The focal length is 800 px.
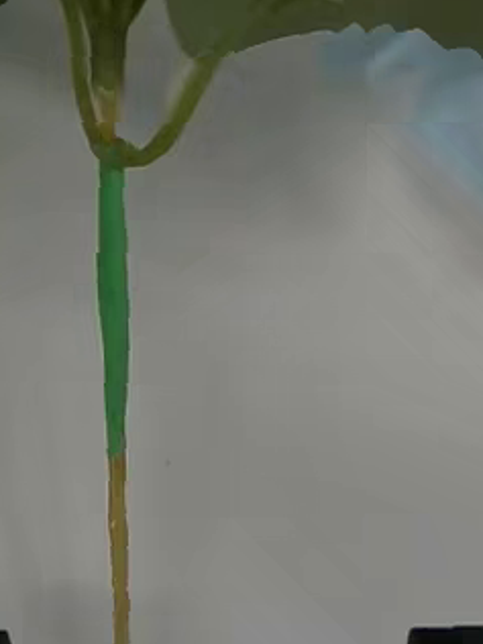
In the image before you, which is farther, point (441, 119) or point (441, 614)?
point (441, 614)

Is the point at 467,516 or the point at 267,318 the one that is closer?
the point at 267,318

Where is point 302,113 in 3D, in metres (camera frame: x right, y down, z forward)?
(0.011, -0.038, 0.145)

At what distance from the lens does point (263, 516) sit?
0.533 ft

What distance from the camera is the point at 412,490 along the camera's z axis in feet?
0.560

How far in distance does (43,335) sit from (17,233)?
0.019 metres

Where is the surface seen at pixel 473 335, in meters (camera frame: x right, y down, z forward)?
(0.047, 0.002, 0.166)

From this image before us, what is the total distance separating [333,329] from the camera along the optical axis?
0.157 m

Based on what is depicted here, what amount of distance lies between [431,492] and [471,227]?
0.182ft

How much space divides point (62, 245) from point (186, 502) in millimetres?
55

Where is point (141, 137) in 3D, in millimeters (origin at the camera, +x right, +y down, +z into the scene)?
(-18, -32, 138)

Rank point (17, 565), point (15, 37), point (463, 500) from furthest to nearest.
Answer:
point (463, 500) → point (17, 565) → point (15, 37)

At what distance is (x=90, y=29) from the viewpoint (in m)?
0.096

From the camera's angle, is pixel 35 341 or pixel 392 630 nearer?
pixel 35 341

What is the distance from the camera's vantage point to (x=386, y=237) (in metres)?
0.156

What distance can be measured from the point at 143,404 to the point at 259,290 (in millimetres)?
30

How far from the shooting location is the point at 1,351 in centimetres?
14.0

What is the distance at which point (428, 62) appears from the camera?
14.9 centimetres

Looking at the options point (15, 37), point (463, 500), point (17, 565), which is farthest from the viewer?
point (463, 500)

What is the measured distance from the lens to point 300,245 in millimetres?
151

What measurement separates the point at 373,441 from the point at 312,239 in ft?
0.143

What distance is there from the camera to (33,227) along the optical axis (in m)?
0.137

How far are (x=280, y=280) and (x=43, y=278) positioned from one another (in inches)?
1.72
